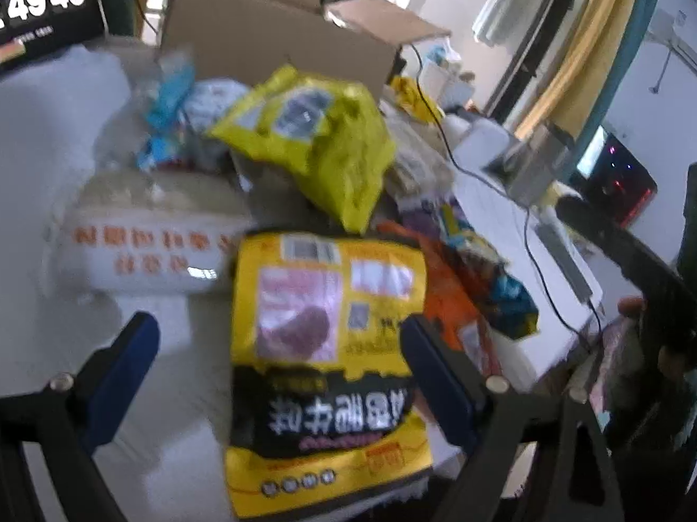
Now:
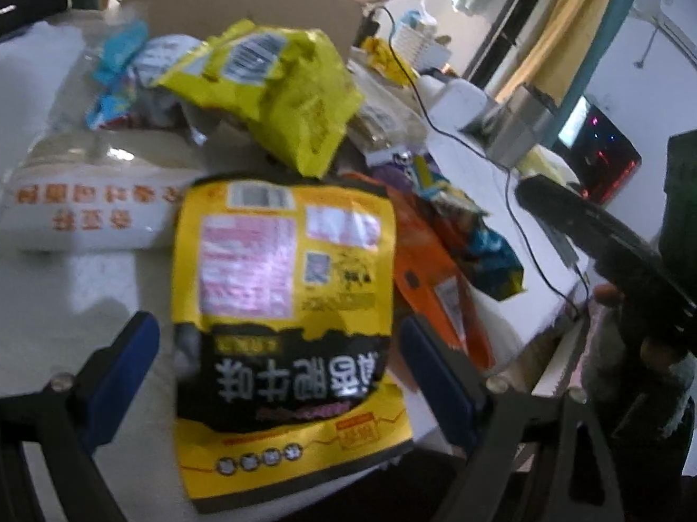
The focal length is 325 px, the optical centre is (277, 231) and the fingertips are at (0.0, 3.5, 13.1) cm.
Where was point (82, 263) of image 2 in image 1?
[138, 303]
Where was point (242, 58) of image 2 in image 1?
[291, 113]
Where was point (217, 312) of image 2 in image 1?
[272, 356]
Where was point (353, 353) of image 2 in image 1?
[386, 390]
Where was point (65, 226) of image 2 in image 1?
[126, 269]
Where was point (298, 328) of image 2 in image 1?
[341, 369]
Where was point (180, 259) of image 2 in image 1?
[239, 307]
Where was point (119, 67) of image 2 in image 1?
[170, 111]
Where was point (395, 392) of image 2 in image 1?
[420, 425]
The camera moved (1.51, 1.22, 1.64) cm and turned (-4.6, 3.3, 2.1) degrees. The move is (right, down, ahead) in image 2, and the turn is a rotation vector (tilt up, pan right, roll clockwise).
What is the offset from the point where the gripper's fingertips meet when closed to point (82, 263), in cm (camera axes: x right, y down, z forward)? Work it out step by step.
Match in image 1: (138, 303)
Lens distortion: too large to triangulate
Depth ≈ 14.2 cm
Right of the camera ≈ -9.8 cm
Down from the camera ≈ 1.7 cm
From the fingertips = (right, down, depth) - fingertips = (-9.8, 1.7, 14.2) - (0.0, 3.5, 13.1) = (-9.8, -1.8, 1.1) cm
Between the fingers? no
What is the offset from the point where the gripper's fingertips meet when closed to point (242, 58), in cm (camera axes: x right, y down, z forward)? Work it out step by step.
Match in image 1: (291, 113)
Lens distortion: too large to triangulate
Depth ≈ 16.2 cm
Right of the camera ≈ -1.9 cm
Down from the camera ≈ -9.6 cm
From the fingertips = (right, down, depth) - fingertips = (-1.9, -9.6, 16.2) - (0.0, 3.5, 13.1) = (-1.9, -13.1, 3.1) cm
Between the fingers? no
